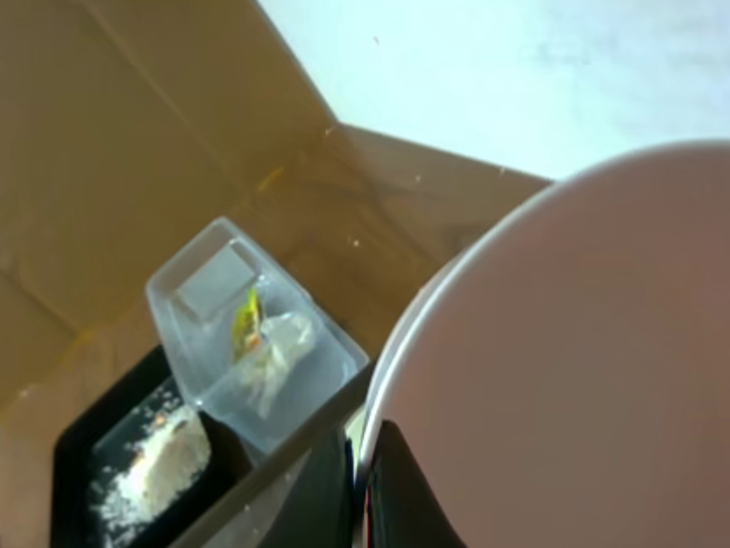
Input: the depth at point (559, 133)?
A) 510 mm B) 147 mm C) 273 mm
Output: A
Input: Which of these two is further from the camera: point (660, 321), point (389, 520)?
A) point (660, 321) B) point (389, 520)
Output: A
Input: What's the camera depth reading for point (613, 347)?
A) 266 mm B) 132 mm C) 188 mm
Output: B
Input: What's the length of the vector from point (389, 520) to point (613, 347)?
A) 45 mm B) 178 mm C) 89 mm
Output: C
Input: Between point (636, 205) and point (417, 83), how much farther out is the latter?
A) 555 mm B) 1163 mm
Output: A
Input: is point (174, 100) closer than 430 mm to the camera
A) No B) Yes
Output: A
